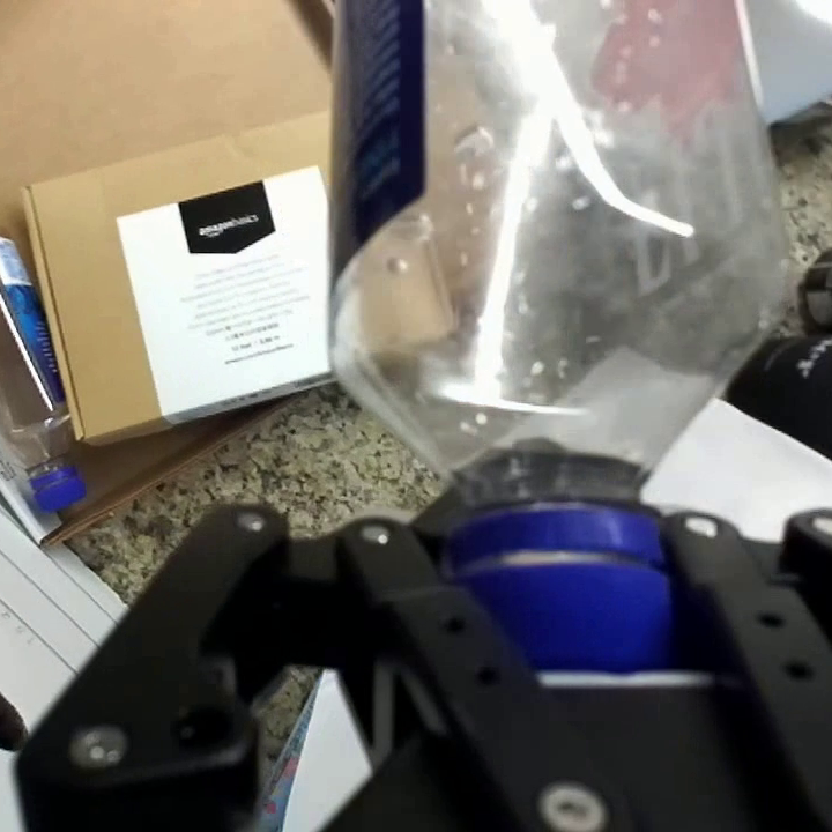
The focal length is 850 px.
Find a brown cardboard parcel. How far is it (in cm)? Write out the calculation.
Pixel: (99, 258)
Endpoints: (171, 149), (234, 407)
Span in pixels = √((234 - 171)² + (407 - 149)²) = 266 px
Physical span ≈ 16.4 cm
Distance from the camera = focal length × physical span / span in pixels = 850 × 16.4 / 266 = 52.4 cm
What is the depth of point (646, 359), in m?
0.137
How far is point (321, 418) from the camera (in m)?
0.577
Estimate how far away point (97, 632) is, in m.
0.509
